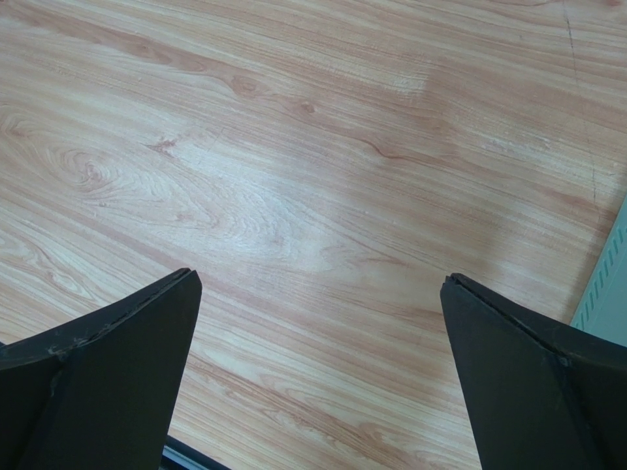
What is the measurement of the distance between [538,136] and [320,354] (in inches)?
7.56

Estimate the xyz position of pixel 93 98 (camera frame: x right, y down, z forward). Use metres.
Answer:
(-0.168, -0.104, 0.322)

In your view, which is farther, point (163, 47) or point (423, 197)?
point (163, 47)

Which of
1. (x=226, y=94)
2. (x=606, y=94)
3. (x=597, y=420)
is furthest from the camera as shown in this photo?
(x=226, y=94)

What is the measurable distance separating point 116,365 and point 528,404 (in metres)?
0.09

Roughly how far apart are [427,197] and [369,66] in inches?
3.58

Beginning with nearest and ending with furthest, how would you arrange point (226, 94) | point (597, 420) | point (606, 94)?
point (597, 420), point (606, 94), point (226, 94)

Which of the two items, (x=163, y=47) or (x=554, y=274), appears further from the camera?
(x=163, y=47)

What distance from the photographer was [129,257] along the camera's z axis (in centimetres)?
32.0

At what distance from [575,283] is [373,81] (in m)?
0.17

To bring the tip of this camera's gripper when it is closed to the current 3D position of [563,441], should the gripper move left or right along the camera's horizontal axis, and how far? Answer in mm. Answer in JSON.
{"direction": "right", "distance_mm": 42}

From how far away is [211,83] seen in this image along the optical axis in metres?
0.29

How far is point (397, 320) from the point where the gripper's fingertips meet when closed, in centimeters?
13.6

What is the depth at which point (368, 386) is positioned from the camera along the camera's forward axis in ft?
0.91

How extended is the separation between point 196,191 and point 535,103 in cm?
22.6

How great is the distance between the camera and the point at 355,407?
0.28m

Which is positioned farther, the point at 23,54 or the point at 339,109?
the point at 23,54

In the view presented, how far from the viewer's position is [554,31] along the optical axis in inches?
9.35

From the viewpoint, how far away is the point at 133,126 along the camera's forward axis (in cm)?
31.4

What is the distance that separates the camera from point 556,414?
0.08m

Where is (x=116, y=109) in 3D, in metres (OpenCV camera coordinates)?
(-0.148, -0.094, 0.317)

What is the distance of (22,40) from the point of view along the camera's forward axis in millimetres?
336

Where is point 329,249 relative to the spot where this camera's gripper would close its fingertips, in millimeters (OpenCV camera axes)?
(9, -7, 129)

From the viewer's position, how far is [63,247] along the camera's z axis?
336 mm

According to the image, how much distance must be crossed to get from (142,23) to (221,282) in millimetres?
198

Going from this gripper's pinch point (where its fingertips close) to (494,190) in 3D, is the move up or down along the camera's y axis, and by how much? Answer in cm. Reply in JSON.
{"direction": "up", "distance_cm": 4.3}

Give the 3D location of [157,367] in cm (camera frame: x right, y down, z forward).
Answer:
(-4.3, 3.6, 11.5)
